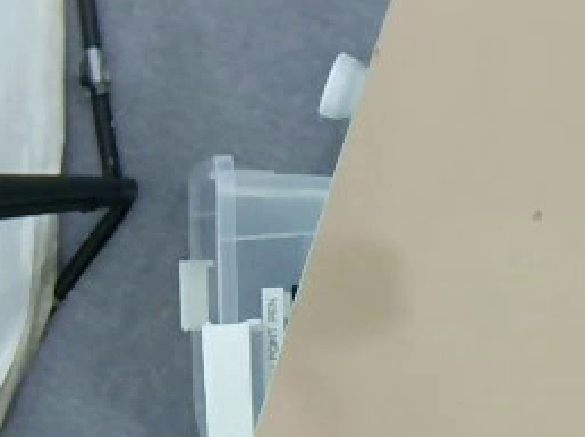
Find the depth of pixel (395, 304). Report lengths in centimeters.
about 29.6 cm

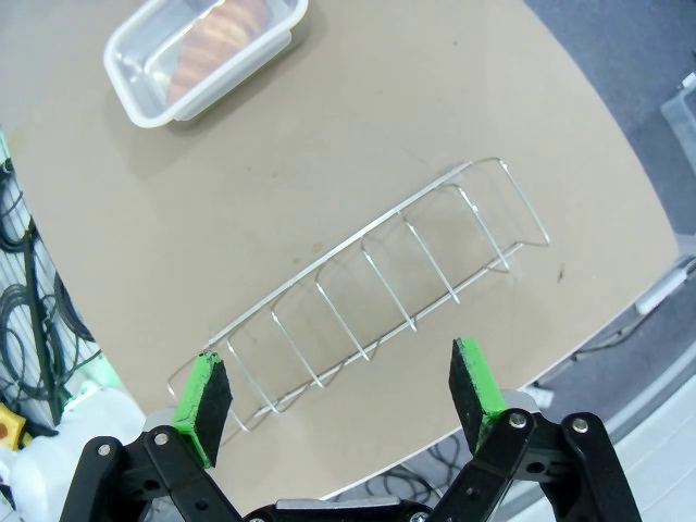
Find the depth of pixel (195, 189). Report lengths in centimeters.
about 36.3 cm

